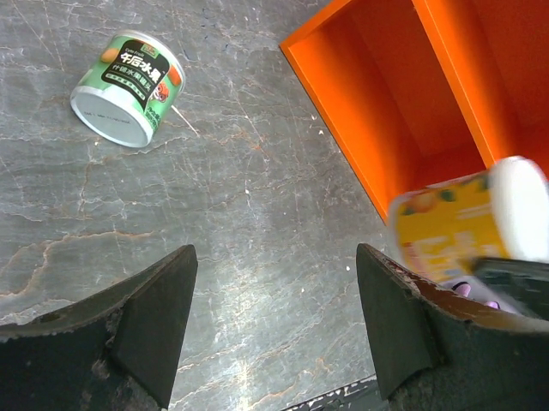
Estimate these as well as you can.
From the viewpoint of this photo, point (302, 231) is 0.430 meters away.
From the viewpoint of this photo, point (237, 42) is 0.418 meters away.
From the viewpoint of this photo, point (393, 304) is 0.096 meters away.
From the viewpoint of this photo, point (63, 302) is 0.245 meters away.
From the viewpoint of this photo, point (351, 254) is 0.489 meters away.
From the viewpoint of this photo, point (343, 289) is 0.463 meters away.
